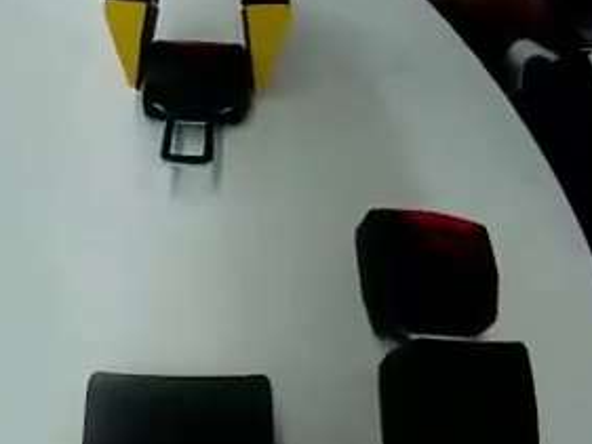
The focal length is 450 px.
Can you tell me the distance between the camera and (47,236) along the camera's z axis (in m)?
0.153

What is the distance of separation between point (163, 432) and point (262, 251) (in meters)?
0.090

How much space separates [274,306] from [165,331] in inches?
1.58

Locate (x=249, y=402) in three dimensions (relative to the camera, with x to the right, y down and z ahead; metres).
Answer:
(-0.010, 0.042, 0.099)

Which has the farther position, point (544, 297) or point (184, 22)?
point (184, 22)

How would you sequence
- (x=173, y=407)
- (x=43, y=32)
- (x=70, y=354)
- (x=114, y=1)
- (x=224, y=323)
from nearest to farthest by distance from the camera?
(x=173, y=407)
(x=70, y=354)
(x=224, y=323)
(x=114, y=1)
(x=43, y=32)

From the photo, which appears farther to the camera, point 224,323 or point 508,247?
point 508,247

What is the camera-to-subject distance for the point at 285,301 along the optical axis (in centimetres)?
16.0

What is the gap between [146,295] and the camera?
0.148 metres

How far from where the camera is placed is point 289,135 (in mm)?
217

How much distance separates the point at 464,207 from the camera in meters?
0.219

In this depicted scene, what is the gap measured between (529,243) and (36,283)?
0.235 meters

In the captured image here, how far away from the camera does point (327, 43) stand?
28.9 cm

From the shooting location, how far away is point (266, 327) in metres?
0.151

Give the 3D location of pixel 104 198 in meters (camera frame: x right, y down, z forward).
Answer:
(-0.076, -0.011, 0.169)

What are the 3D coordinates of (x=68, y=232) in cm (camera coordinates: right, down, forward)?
(-8.6, 0.2, 15.6)

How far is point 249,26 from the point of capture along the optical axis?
20.1 centimetres

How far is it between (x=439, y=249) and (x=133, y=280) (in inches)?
4.30

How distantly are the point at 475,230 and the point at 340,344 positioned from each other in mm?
69

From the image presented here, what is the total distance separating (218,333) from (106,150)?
0.101 metres

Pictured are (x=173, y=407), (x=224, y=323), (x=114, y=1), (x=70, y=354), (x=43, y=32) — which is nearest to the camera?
(x=173, y=407)

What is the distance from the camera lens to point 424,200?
212mm

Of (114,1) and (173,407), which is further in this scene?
(114,1)
